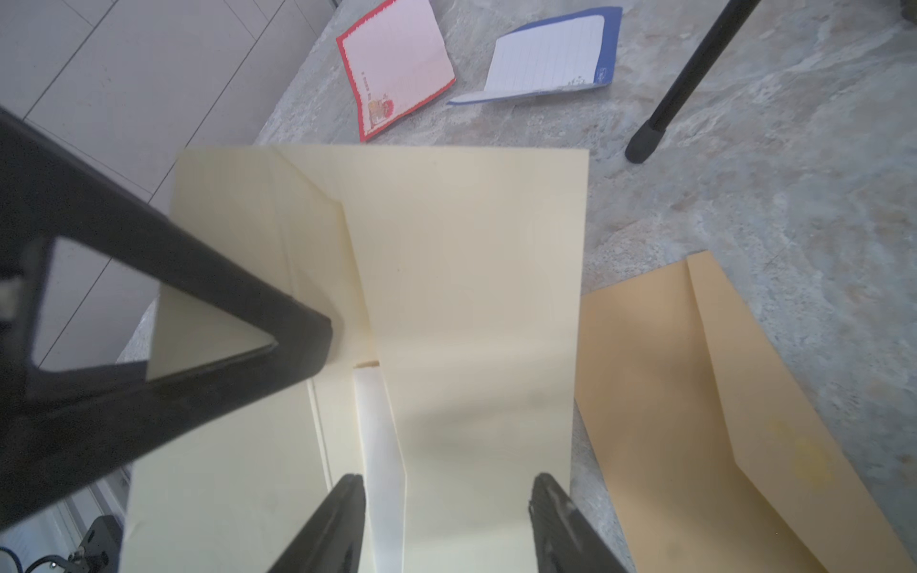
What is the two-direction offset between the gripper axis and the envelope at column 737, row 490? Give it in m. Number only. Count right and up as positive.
0.154, -0.070
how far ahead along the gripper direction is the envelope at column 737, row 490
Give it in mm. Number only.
49
